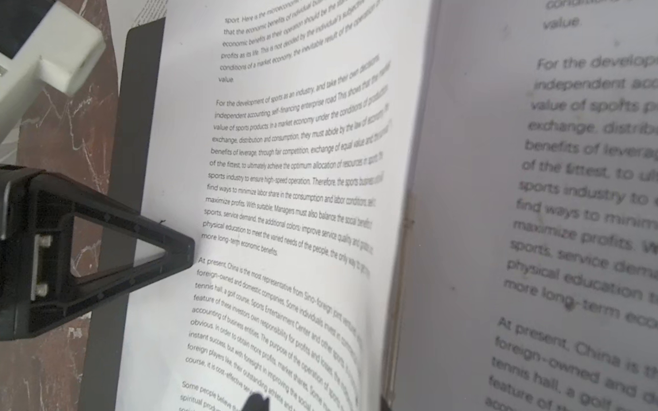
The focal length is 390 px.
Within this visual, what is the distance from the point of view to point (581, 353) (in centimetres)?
10.7

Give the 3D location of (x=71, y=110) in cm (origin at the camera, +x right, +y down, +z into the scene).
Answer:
(-28.4, -9.8, 41.0)

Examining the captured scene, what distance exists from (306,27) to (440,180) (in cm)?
9.8

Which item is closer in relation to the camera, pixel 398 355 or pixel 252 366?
pixel 398 355

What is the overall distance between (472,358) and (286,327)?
8.3 centimetres

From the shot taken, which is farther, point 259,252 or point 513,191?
point 259,252

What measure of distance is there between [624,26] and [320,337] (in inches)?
5.47

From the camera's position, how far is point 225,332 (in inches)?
7.97

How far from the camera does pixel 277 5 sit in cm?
19.5

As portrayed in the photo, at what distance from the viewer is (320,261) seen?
16.5cm

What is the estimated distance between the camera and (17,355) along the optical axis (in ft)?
1.527

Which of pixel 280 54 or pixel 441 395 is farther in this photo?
pixel 280 54

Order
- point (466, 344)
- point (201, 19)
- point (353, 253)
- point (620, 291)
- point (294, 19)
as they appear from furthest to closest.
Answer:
point (201, 19), point (294, 19), point (353, 253), point (466, 344), point (620, 291)

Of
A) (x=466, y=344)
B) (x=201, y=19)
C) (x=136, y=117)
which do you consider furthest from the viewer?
(x=136, y=117)

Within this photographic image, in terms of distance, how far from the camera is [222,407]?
20.0 cm

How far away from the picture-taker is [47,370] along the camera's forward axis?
386 mm

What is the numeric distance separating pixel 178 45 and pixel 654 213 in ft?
0.866

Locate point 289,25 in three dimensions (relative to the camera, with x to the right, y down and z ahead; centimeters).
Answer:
(-2.0, -8.3, 18.8)

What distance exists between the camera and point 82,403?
0.316m

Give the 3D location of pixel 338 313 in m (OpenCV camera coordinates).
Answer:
(0.003, 0.041, 0.159)

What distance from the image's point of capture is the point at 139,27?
307mm

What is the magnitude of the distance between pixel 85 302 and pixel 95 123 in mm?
239
